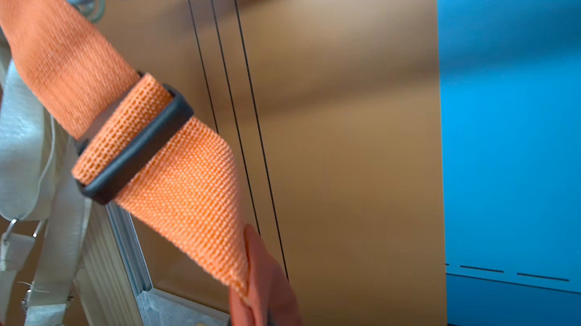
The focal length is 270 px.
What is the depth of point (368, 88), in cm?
28.2
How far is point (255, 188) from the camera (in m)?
0.400
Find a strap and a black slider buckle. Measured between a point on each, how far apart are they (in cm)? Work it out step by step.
Strap: at (180, 195), depth ≈ 8.0 cm
Black slider buckle: at (164, 126), depth ≈ 7.7 cm
Offset in the image plane ≈ 1.9 cm
Depth offset = 8.0 - 7.7 = 0.3 cm
Total distance = √(offset in the image plane² + depth offset²) = √(1.9² + 0.3²) = 1.9 cm
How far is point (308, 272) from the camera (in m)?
0.396
